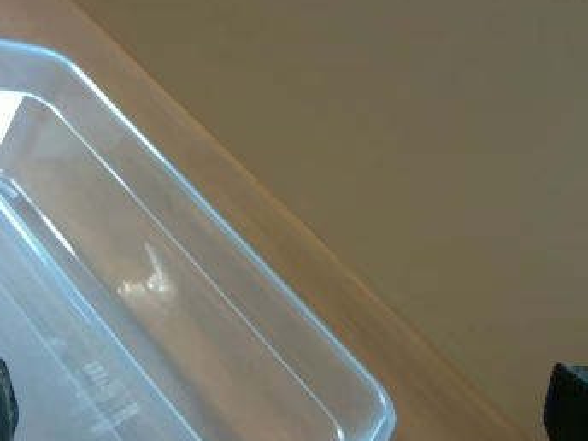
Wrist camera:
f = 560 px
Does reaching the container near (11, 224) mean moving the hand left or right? Left.
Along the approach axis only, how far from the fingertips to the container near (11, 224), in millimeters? About 128 mm along the axis.
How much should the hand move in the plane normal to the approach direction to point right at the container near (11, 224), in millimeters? Move the gripper 118 mm left and 38 mm down.
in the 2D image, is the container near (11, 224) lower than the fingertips No.
